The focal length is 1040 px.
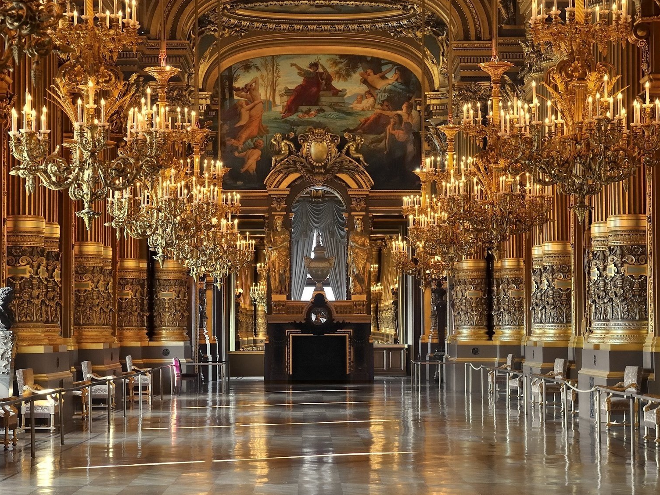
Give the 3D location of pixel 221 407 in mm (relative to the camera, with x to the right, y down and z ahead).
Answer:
(-2245, 3328, 21612)

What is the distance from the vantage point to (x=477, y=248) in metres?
19.8

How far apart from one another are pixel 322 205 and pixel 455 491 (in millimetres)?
29000

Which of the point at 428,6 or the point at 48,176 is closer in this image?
the point at 48,176

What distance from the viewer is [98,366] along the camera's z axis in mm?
21758

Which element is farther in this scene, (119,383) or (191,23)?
(191,23)

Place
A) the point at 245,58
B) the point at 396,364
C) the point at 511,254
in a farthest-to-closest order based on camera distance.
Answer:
the point at 396,364, the point at 245,58, the point at 511,254

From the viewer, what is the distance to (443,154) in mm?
31716

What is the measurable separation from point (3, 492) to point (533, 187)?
389 inches

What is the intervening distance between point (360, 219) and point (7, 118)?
2202cm

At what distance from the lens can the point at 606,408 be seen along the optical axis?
15.7 m

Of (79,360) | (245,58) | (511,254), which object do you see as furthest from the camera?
(245,58)

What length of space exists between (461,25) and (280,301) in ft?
43.9

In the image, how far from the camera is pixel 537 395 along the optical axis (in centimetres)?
2168

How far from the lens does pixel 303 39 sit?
33.4 m

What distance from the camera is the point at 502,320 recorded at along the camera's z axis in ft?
84.7

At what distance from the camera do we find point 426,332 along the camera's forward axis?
37485mm

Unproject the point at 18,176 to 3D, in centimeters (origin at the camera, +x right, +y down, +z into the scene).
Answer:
(-493, -112, 1642)

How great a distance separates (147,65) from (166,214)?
9.34 metres

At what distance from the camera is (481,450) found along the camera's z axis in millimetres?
13524

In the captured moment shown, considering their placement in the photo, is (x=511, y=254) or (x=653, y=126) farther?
(x=511, y=254)

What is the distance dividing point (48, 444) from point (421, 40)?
21.6 meters

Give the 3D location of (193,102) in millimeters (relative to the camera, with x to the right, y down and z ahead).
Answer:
(-3561, -3779, 27169)
